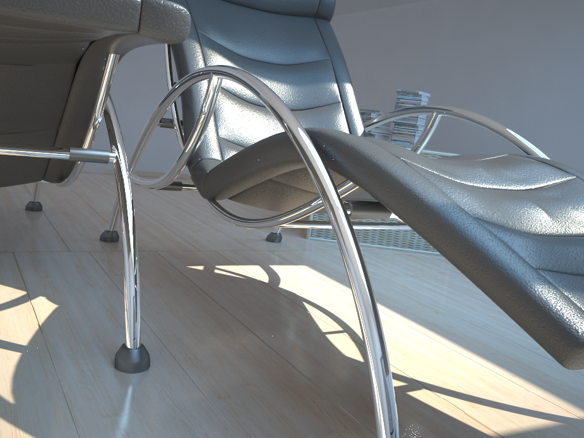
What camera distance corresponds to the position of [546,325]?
2.26ft

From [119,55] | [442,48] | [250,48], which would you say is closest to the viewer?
[119,55]

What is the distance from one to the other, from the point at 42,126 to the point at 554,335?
128 cm

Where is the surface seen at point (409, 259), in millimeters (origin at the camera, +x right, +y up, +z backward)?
(550, -191, -2631)

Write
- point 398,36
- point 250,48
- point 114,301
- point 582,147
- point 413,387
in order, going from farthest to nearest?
point 398,36, point 582,147, point 250,48, point 114,301, point 413,387

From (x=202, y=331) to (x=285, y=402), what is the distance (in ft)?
1.28

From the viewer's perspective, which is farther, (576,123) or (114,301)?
(576,123)

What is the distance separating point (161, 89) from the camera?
4364mm

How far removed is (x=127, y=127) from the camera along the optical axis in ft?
14.1

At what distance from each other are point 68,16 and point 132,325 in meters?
0.70

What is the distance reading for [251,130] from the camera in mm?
1775

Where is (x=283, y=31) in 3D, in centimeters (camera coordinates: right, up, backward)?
(-3, 70, -209)

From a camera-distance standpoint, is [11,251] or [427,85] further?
[427,85]

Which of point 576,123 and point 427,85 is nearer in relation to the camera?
point 576,123

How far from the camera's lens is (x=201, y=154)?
159cm

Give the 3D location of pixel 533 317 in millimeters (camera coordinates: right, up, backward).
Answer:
(300, -122, -699)

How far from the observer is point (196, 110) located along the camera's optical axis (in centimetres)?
166

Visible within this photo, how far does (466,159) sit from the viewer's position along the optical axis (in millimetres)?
1361

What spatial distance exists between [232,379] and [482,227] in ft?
2.12

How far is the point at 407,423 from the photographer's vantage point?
111 centimetres

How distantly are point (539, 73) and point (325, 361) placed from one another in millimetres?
2448

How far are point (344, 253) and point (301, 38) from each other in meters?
1.42

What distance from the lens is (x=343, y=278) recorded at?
84.5 inches
